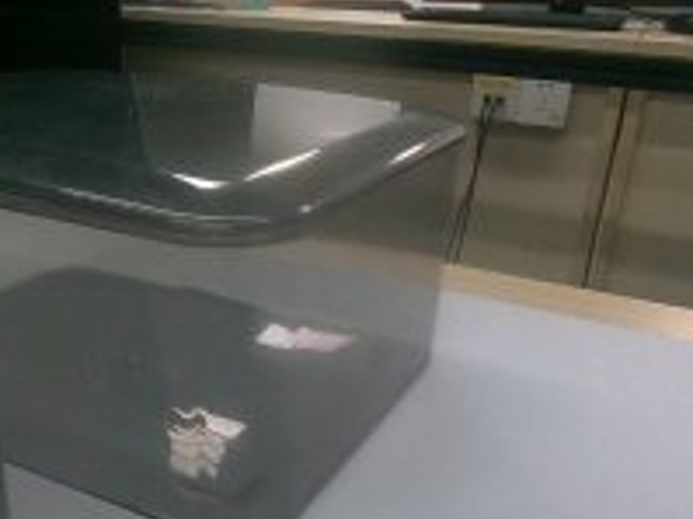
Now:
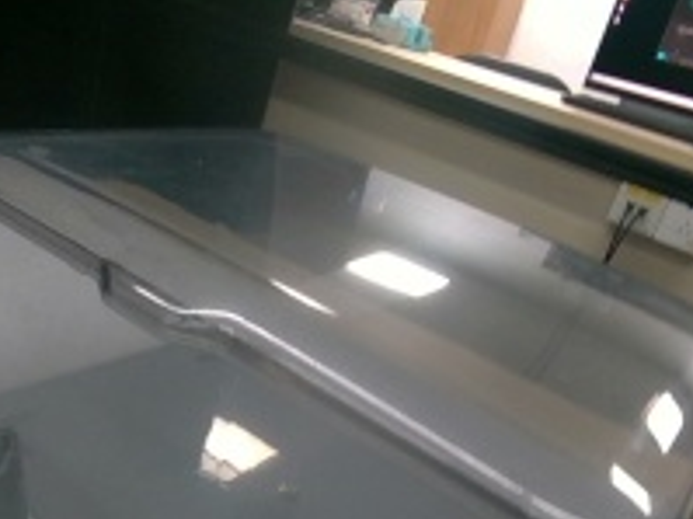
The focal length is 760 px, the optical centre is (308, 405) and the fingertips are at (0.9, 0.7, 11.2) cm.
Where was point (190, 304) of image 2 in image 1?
out of view
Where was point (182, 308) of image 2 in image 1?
out of view
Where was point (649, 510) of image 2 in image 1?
[281, 198]
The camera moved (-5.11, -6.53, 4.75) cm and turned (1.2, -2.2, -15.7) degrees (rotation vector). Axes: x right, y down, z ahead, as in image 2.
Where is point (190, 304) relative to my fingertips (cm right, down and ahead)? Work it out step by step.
Same point in image 1: out of view, so can't triangulate
Depth ≈ 17.3 cm
Right of the camera = (x - centre x) * depth / focal length = (190 - 308) * 17.3 / 760 = -2.7 cm
Down from the camera = (y - centre y) * depth / focal length = (304 - 405) * 17.3 / 760 = -2.3 cm
From the fingertips = (right, down, depth) - fingertips = (-2.7, -2.3, 17.3) - (0.9, 0.7, 11.2) = (-3.6, -3.0, 6.1) cm
Between the fingers? no
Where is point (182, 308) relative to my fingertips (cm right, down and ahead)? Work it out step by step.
Same point in image 1: out of view, so can't triangulate
Depth ≈ 17.3 cm
Right of the camera = (x - centre x) * depth / focal length = (182 - 308) * 17.3 / 760 = -2.9 cm
Down from the camera = (y - centre y) * depth / focal length = (308 - 405) * 17.3 / 760 = -2.2 cm
From the fingertips = (right, down, depth) - fingertips = (-2.9, -2.2, 17.3) - (0.9, 0.7, 11.2) = (-3.8, -2.9, 6.1) cm
Between the fingers? no
